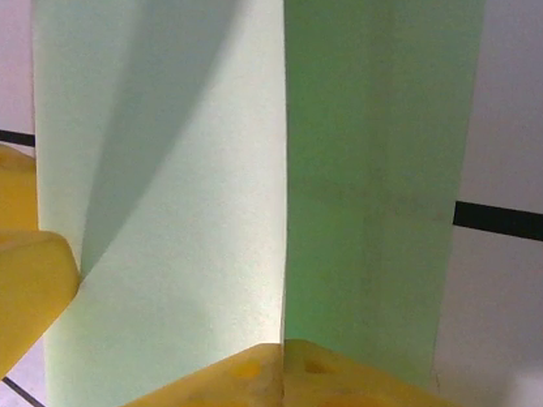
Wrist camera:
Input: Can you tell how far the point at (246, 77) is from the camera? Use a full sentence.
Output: Along the camera's viewing axis, the point at (246, 77) is 9.1 centimetres out.
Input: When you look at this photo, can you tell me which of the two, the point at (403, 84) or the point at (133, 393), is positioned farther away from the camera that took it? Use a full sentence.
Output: Ranking the point at (403, 84) and the point at (133, 393) by depth, the farther comes out as the point at (133, 393).
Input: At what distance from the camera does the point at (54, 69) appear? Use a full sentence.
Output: Relative to the camera, the point at (54, 69) sits at a depth of 11.6 centimetres.
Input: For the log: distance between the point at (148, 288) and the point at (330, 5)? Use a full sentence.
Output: The real-world distance between the point at (148, 288) and the point at (330, 5) is approximately 6.9 centimetres.
